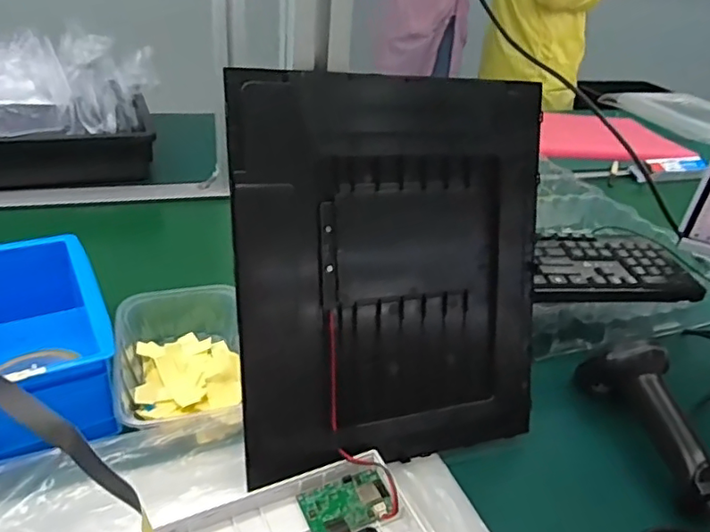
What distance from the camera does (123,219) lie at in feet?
3.061

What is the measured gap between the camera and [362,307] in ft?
1.386

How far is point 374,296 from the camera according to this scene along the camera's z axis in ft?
1.391

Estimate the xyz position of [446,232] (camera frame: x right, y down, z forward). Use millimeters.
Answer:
(71, -26, 439)

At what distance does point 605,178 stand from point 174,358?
923mm

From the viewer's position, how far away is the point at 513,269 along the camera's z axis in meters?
0.468

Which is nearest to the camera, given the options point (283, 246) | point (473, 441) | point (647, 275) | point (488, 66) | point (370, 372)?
point (283, 246)

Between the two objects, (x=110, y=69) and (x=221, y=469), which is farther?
(x=110, y=69)

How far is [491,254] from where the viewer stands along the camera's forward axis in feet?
1.494

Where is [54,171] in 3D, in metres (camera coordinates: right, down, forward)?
(-0.455, -0.143, 0.888)

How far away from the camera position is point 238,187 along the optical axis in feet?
1.223

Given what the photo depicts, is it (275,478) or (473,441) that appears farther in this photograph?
(473,441)

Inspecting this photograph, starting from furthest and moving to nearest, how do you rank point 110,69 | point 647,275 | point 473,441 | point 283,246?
1. point 110,69
2. point 647,275
3. point 473,441
4. point 283,246

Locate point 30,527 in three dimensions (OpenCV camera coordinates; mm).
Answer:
(-211, 170, 382)

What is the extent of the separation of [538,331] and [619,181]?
623mm

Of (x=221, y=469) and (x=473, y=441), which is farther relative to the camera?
(x=473, y=441)

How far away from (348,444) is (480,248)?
0.182 metres

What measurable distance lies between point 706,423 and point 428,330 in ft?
1.086

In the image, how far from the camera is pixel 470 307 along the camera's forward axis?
0.456m

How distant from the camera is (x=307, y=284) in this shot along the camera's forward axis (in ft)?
1.318

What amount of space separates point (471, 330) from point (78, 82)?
72.4 cm

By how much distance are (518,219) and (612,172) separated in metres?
0.772

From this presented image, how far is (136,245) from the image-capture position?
0.950m
